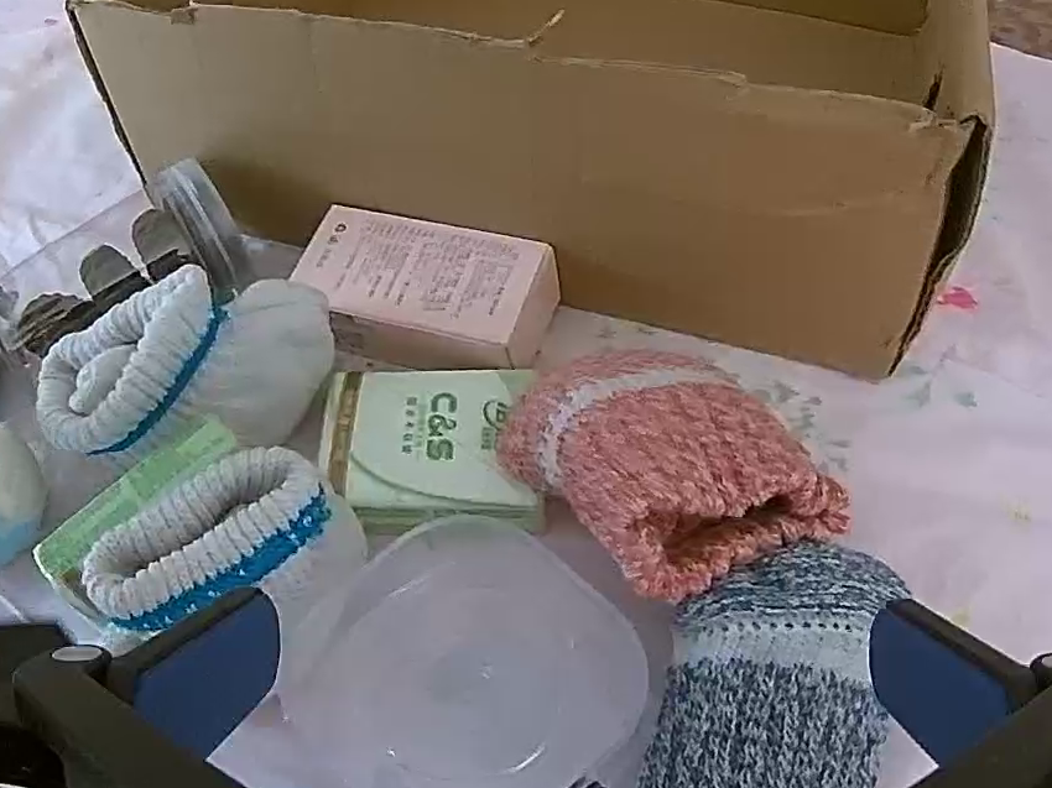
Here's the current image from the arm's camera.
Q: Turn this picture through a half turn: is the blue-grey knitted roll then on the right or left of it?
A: Left.
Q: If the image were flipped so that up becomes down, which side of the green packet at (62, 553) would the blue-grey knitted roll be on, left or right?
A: Right.
